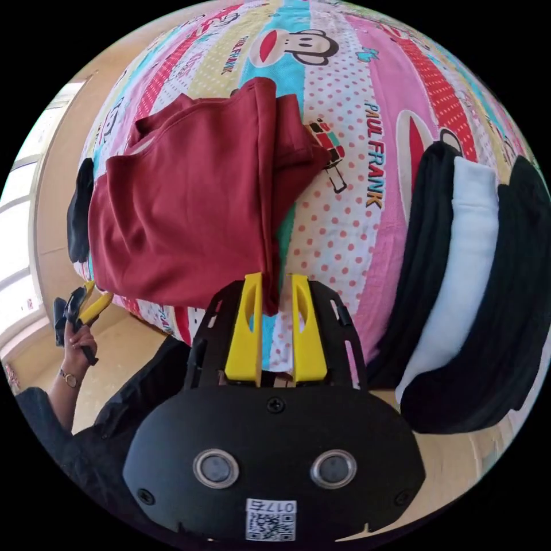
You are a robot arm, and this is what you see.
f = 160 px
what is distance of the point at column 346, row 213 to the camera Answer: 6.4 inches
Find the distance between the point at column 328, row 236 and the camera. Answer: 6.9 inches
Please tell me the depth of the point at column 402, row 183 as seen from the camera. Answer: 5.3 inches
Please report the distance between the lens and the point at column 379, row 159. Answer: 5.2 inches
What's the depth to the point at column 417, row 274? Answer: 5.4 inches
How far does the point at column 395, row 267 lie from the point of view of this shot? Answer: 6.4 inches
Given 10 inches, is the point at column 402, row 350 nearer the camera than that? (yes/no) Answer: yes
